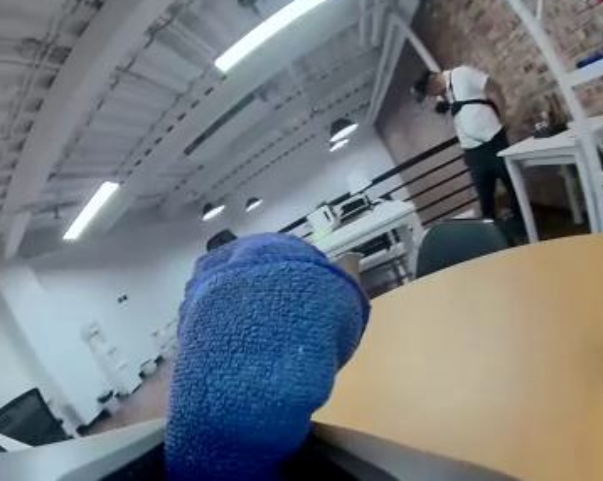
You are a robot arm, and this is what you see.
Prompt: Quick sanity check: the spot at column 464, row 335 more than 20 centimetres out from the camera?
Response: Yes.

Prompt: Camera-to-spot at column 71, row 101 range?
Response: 136 centimetres.

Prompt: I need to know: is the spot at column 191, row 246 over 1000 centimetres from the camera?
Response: No.

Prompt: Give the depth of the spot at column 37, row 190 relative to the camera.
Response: 176 centimetres.

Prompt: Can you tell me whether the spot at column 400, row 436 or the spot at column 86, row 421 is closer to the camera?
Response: The spot at column 400, row 436.

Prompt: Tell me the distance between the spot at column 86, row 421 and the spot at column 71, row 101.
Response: 367 centimetres.

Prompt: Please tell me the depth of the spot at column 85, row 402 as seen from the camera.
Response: 211 centimetres.

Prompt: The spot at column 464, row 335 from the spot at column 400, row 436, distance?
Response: 20 centimetres.

